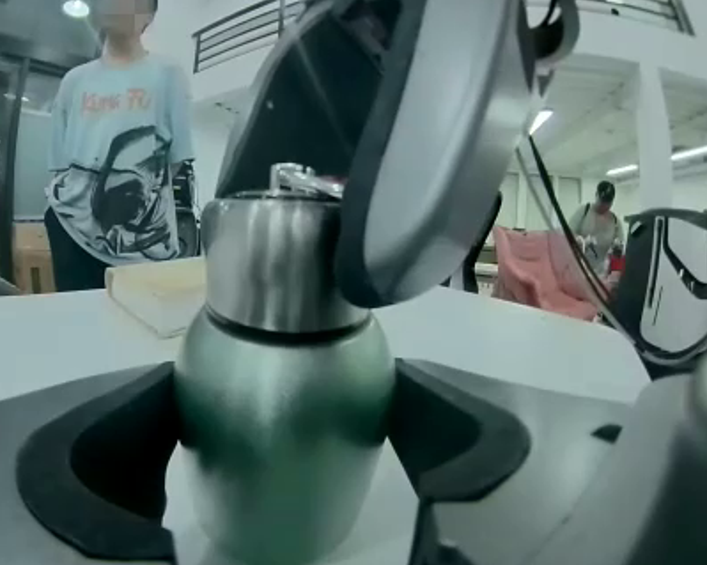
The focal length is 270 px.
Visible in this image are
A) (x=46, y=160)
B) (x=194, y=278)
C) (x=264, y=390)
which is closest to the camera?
(x=264, y=390)

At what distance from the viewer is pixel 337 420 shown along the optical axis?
0.241 ft

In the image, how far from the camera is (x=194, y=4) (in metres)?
2.169

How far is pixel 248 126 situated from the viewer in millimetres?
83

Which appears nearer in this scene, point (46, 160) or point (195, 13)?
point (46, 160)

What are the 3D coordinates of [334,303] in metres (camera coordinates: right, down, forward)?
(-0.005, 0.006, 0.070)

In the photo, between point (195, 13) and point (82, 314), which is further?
point (195, 13)

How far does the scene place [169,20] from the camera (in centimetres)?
195.6

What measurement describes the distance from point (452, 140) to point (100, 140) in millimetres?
819

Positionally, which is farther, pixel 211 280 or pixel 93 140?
pixel 93 140

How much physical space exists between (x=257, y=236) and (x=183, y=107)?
35.50 inches

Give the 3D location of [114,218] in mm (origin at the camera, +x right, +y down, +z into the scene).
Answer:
(-586, -144, 478)

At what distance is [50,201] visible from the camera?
0.364m

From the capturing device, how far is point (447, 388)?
0.276 feet

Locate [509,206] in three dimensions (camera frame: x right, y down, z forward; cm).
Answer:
(230.8, -101.4, 375.2)

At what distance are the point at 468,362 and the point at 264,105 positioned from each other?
0.877 ft

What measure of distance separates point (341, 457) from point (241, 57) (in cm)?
376.5

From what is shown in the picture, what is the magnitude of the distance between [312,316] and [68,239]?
2.477 ft

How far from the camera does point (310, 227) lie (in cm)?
6.1

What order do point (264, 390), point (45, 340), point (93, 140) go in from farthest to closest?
point (93, 140), point (45, 340), point (264, 390)

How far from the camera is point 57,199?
0.367 m

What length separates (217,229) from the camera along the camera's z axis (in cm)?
6.3

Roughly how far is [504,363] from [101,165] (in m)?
0.866
